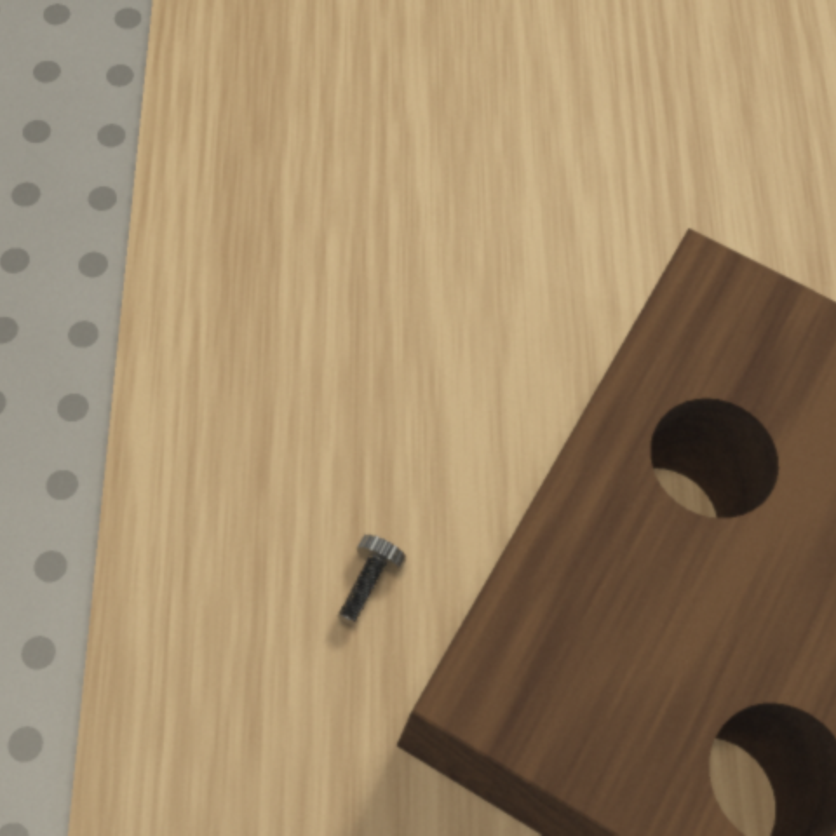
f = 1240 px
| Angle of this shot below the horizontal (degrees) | 66 deg |
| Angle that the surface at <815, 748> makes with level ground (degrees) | 90 deg |
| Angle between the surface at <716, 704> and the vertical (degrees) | 90 deg |
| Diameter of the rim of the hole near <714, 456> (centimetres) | 2.8 centimetres |
